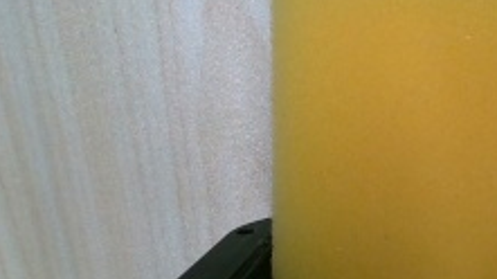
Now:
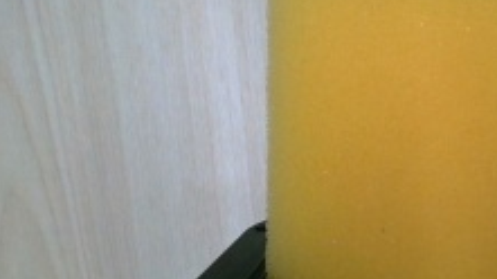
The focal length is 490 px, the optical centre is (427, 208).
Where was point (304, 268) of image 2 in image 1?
moved
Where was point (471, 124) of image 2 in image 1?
moved
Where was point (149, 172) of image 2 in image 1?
out of view
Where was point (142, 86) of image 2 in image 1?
out of view
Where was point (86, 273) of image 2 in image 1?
out of view
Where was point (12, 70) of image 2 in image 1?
out of view
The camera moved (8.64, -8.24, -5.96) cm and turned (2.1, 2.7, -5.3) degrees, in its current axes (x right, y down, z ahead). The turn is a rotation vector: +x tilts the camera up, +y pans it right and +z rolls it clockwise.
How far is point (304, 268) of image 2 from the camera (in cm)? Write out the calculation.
In image 1: it moved, so can't triangulate
Estimated depth ~ 7.2 cm
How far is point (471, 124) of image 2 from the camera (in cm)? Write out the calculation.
In image 1: it moved, so can't triangulate
Estimated depth ~ 6.8 cm
